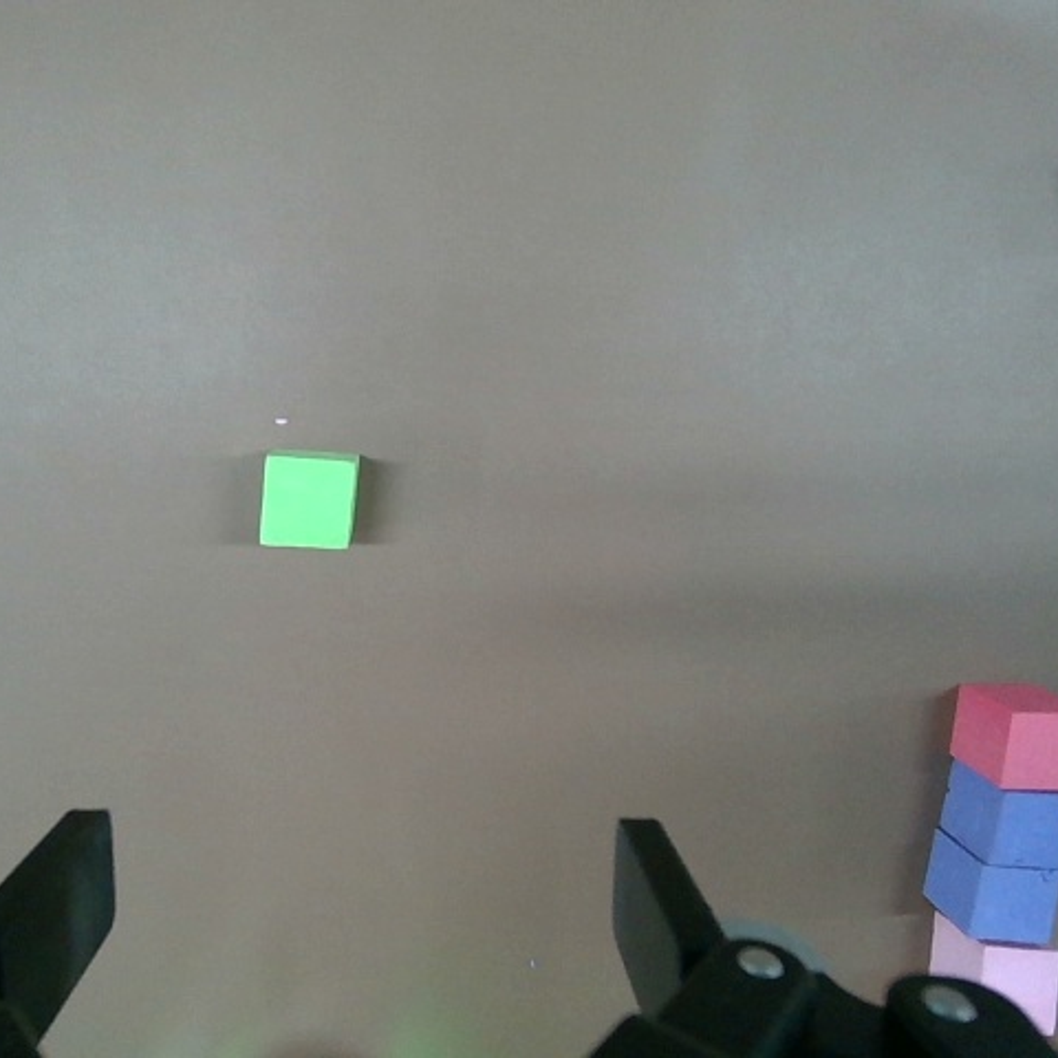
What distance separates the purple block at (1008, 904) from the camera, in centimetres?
63.5 centimetres

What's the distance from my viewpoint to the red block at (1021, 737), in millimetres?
604 millimetres

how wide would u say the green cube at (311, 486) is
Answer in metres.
0.062 metres

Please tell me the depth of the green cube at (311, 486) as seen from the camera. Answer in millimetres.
569 millimetres

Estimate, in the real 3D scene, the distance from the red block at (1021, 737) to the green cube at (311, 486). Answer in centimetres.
53.2 centimetres

